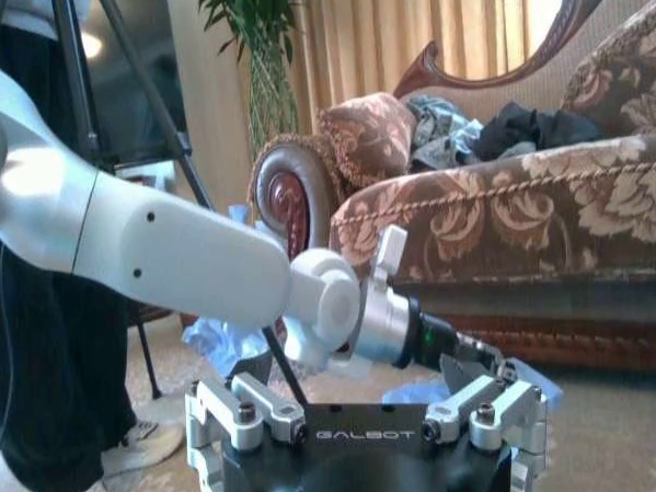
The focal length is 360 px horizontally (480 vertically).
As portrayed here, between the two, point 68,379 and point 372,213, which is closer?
point 68,379

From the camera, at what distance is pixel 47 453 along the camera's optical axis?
77.5 centimetres

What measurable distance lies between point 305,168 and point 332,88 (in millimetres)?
1714

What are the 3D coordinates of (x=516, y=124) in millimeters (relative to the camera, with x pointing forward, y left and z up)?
(1246, -670, 324)

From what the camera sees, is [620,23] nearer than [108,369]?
No

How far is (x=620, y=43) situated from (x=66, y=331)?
5.932 feet

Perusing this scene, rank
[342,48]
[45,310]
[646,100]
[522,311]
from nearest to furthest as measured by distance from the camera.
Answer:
[45,310], [522,311], [646,100], [342,48]

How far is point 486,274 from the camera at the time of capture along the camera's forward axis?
87.3 centimetres

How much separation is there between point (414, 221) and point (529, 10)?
5.515 ft

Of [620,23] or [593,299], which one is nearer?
[593,299]

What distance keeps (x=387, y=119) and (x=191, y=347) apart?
116.0cm

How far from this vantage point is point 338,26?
8.711ft

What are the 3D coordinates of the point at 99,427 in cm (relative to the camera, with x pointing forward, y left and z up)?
(93.0, 59.4, -35.4)

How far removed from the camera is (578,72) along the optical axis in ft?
4.158

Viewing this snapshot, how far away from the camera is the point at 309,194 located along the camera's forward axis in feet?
3.930

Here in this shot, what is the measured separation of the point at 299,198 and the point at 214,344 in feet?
2.237

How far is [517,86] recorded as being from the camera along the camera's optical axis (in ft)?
5.242

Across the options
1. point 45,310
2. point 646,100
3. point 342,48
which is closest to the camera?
point 45,310

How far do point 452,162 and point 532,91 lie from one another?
0.576 m

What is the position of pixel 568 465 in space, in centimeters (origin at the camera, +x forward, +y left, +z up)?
(72.9, -50.6, -34.5)

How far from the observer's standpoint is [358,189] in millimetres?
1167

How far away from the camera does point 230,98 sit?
3.121m

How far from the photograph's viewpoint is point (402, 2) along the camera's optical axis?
2.408 metres
